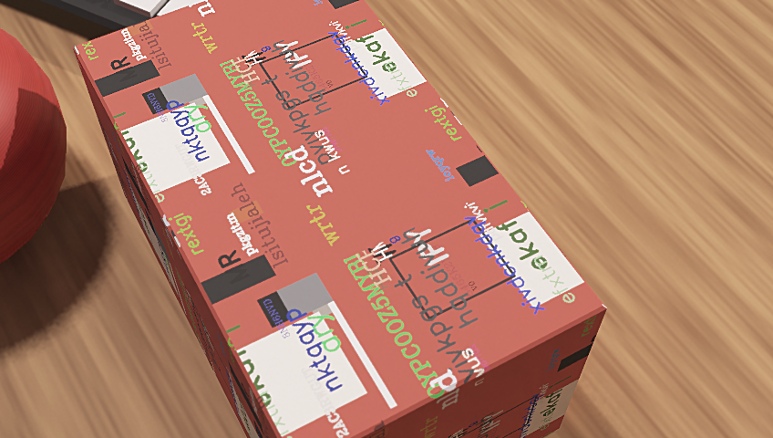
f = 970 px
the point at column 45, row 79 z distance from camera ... 28.3 cm
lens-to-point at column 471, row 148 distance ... 24.3 cm
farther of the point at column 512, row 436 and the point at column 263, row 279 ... The point at column 512, row 436
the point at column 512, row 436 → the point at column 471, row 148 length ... 7.7 cm
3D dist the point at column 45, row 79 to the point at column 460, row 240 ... 13.7 cm
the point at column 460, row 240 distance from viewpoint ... 22.7 cm
